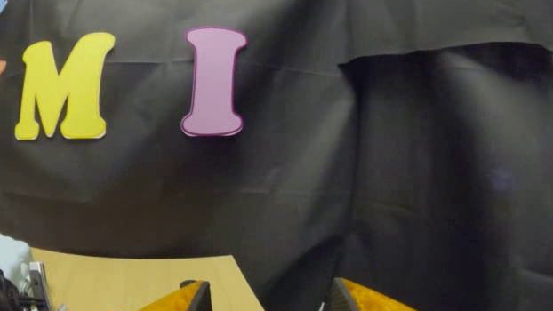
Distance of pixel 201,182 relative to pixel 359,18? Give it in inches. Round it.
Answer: 30 inches
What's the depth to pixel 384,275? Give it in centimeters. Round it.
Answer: 76 centimeters
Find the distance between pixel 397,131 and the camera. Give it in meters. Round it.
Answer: 0.76 meters
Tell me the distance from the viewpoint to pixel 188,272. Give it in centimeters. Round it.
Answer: 63 centimeters
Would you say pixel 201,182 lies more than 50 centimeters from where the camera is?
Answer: yes
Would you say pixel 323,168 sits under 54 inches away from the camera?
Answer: yes
